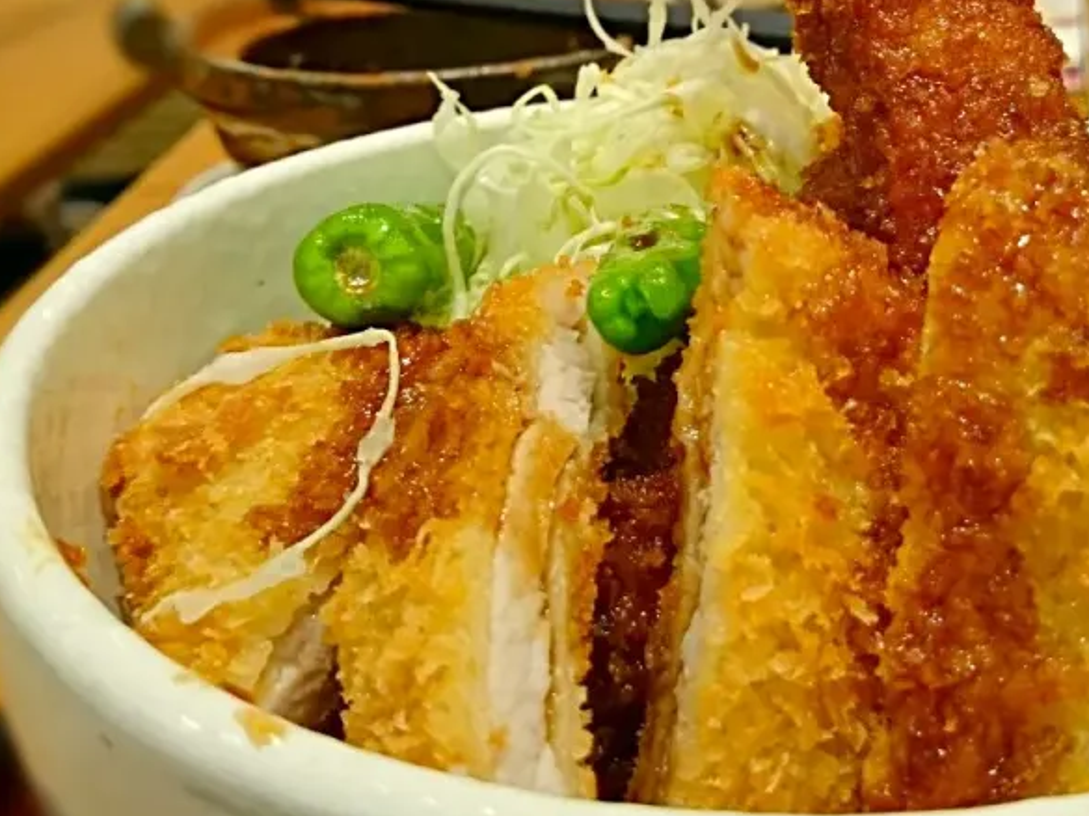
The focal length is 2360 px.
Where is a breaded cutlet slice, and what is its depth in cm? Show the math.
Location: (1026, 485)
Edge pixels: (993, 798), (1060, 138)
Span in pixels = √((1060 − 993)² + (798 − 138)²) = 663 px
Actual span ≈ 8.0 cm
Depth = focal length × actual span / span in pixels = 2360 × 8.0 / 663 = 28.5 cm
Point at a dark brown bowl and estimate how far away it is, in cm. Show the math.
Location: (341, 68)
Edge pixels: (129, 56), (609, 64)
Span in pixels = √((609 − 129)² + (64 − 56)²) = 480 px
Actual span ≈ 9.7 cm
Depth = focal length × actual span / span in pixels = 2360 × 9.7 / 480 = 47.7 cm
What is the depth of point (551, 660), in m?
0.295
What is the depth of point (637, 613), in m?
0.317
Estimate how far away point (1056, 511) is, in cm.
28.4
